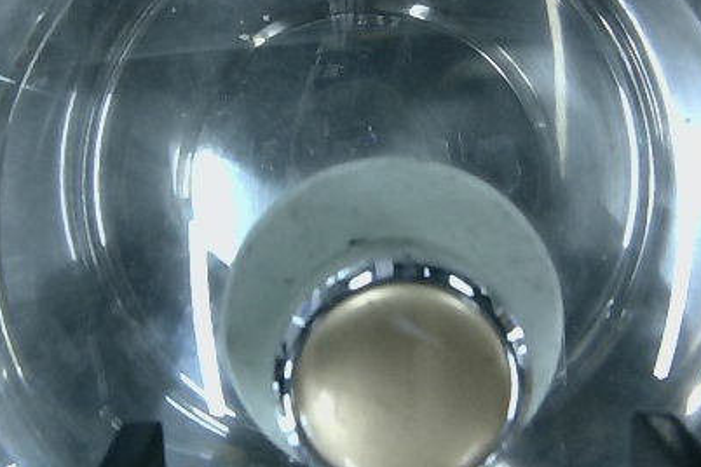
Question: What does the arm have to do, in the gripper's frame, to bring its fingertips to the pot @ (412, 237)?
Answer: 0.3cm right, 4.2cm up, 0.8cm back.

